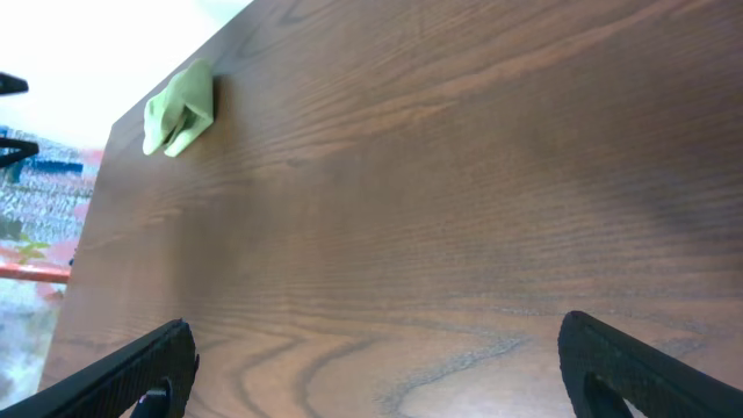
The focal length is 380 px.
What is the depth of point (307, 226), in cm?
37.1
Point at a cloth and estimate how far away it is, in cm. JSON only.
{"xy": [179, 110], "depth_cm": 55.2}
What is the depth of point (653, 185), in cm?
20.2
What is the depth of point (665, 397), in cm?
6.1
